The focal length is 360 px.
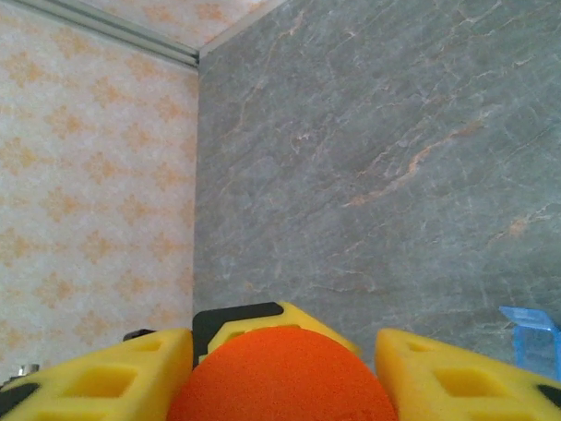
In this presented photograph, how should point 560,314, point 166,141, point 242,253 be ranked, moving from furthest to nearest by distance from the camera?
point 166,141 > point 242,253 > point 560,314

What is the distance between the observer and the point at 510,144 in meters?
0.308

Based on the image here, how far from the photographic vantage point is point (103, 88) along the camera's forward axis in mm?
669

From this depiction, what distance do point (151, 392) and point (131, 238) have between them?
678mm

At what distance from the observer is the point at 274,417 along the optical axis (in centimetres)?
7.2

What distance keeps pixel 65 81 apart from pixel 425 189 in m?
0.619

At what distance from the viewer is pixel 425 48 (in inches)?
14.60

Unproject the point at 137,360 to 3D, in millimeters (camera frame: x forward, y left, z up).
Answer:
(72, 29, -30)

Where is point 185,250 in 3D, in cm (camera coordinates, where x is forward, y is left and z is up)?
(76.4, 19.9, -8.5)

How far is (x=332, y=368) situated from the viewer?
7.9 cm

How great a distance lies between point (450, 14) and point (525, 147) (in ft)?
0.513

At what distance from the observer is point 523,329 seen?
27.8 centimetres

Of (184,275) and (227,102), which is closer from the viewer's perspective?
(227,102)

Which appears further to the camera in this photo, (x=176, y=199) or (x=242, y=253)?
(x=176, y=199)

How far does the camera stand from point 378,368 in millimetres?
91

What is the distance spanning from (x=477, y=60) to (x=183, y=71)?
0.617 meters

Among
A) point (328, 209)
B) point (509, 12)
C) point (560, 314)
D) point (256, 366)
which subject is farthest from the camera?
point (328, 209)

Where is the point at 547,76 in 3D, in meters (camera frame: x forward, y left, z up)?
(0.291, -0.220, 0.110)

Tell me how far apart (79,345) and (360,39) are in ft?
2.145

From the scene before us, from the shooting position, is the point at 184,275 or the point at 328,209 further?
the point at 184,275

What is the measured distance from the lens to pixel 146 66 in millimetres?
726

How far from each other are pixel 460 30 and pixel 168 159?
57.7cm

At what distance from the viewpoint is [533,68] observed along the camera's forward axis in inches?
11.74
